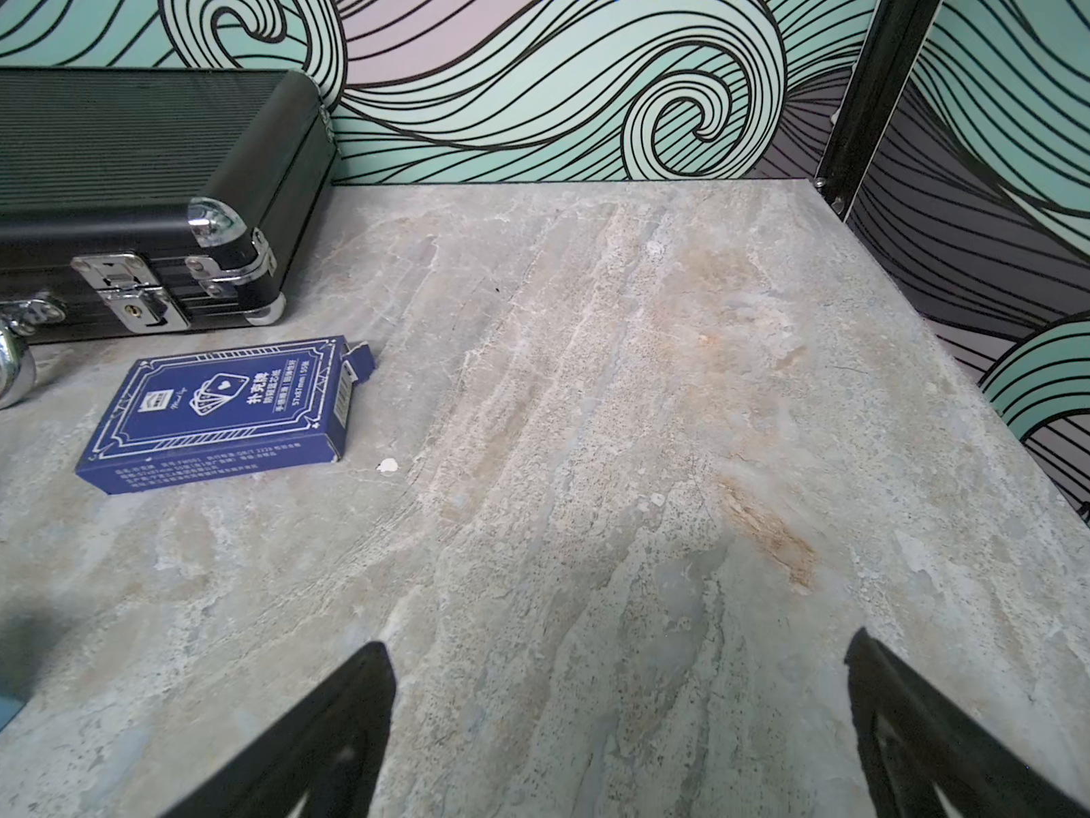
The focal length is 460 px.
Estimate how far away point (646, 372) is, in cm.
25.7
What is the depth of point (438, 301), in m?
0.283
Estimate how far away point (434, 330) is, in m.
0.266
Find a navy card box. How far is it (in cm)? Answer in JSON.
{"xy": [220, 410], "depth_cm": 19.9}
